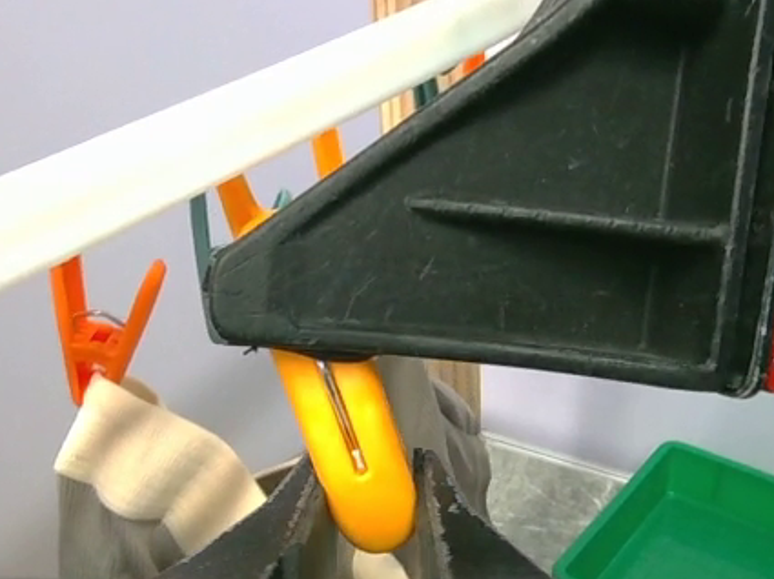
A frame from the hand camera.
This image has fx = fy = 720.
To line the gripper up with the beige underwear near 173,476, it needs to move 7.0 centimetres left.
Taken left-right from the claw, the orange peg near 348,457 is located 0.4 centimetres left.
